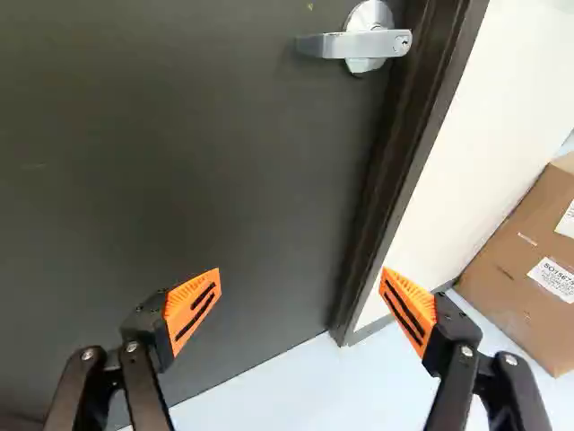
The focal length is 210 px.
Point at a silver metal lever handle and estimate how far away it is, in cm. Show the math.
Position in the image: (373, 44)
Opposite edges: (296, 45), (411, 42)
Apparent span = √((411 - 296)² + (45 - 42)²) = 115 px
Actual span ≈ 14.2 cm
Distance = focal length × actual span / apparent span = 210 × 14.2 / 115 = 25.9 cm
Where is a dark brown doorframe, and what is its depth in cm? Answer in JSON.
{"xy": [425, 76], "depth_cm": 31.1}
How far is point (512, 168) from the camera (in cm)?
59.1
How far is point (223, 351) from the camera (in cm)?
69.2
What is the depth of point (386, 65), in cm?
34.2
